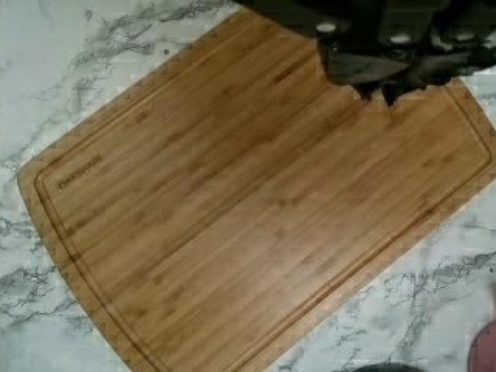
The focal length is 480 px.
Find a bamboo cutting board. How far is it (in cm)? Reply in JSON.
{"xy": [251, 202], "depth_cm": 46.0}
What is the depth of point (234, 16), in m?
0.49
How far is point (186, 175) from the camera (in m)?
0.46
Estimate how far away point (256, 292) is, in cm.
44.8
